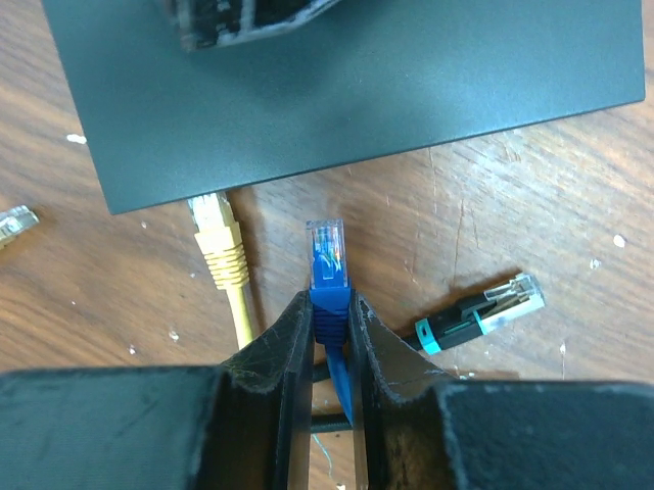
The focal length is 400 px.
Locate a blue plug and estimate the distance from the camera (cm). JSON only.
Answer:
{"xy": [325, 250], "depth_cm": 12.7}

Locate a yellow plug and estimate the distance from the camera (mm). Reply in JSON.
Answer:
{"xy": [216, 230], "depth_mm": 136}

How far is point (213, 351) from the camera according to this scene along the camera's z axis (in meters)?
0.165

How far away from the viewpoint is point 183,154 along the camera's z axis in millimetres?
122

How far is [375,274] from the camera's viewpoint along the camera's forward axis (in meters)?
0.148

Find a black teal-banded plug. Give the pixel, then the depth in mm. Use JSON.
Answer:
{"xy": [481, 311], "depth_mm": 135}

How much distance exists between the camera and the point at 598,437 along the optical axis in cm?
3.0

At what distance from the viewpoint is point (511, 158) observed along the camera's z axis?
0.133 metres

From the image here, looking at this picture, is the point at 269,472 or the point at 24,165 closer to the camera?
the point at 269,472

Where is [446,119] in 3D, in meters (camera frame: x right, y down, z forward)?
(0.030, -0.036, 0.110)

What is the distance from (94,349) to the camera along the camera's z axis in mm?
173

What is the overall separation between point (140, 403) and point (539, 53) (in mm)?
117

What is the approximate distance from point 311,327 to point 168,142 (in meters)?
0.071

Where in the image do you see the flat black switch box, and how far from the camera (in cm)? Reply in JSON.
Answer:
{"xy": [357, 101], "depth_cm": 11.2}

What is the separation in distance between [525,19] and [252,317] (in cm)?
13.1

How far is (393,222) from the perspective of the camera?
143 millimetres

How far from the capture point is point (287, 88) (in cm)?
11.3

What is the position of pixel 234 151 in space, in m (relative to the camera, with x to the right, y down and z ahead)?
(-0.030, -0.030, 0.120)

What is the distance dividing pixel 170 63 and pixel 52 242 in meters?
0.098

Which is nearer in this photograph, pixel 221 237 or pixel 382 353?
pixel 382 353

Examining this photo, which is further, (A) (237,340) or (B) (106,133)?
(A) (237,340)
